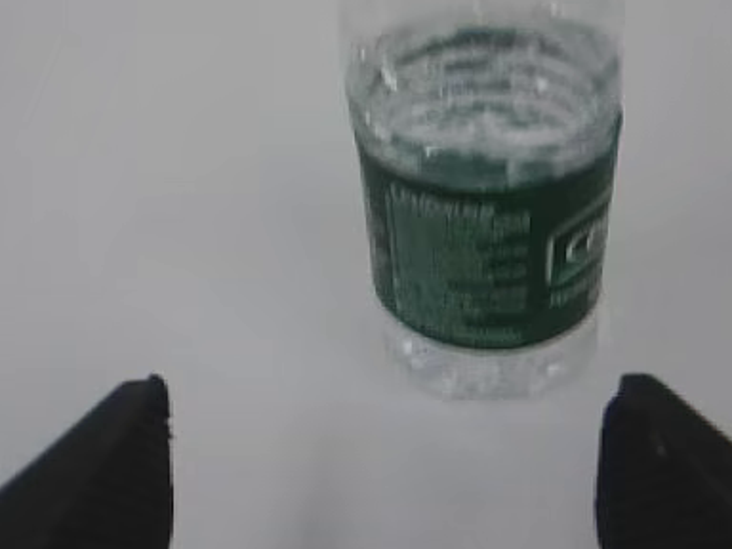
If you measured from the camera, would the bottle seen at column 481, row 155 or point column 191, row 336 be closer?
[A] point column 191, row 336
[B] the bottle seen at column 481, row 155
B
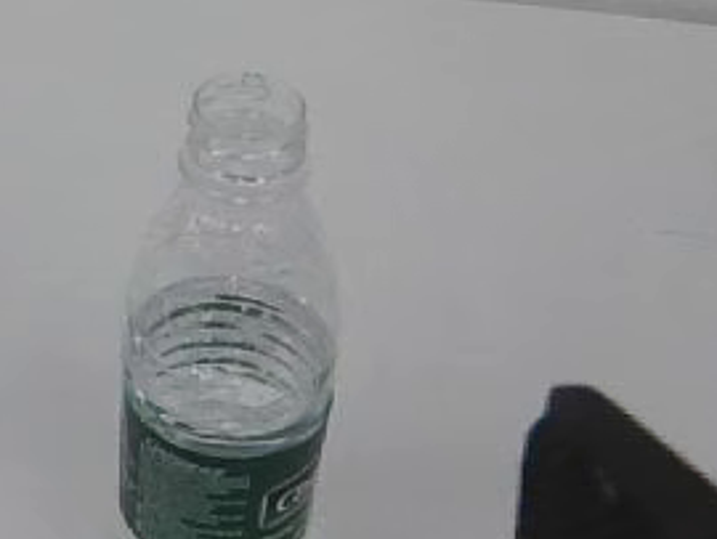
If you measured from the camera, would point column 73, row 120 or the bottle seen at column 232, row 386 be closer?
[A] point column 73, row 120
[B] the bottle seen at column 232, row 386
B
